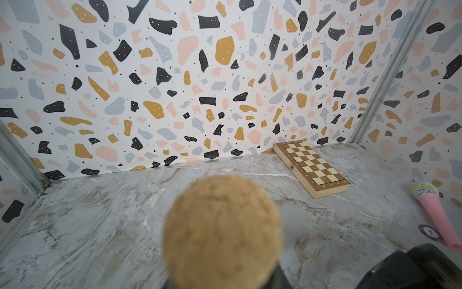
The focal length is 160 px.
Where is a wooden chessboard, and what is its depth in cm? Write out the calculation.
Pixel: (320, 178)
Opposite edges: (280, 142), (334, 193)
Apparent size = √((334 - 280)² + (193 - 142)²) = 74 px
Physical size ≈ 24.2 cm
Distance from the camera = focal length × physical size / apparent size = 160 × 24.2 / 74 = 52.3 cm
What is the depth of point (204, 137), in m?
0.571
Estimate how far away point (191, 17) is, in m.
0.393
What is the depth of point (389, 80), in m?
0.605
